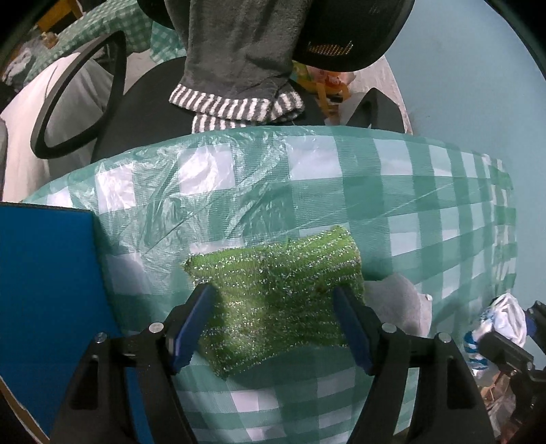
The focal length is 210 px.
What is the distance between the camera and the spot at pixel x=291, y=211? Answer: About 13.0 cm from the camera.
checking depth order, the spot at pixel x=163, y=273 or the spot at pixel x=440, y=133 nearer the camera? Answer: It looks like the spot at pixel x=163, y=273 is nearer.
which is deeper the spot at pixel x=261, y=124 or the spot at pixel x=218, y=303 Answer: I'd go with the spot at pixel x=261, y=124.
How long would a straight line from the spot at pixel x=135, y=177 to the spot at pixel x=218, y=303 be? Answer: They're about 9.9 cm apart.
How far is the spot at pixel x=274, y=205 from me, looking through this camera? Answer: Its depth is about 12.8 cm.
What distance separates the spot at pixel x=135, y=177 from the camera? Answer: Roughly 11.6 cm.
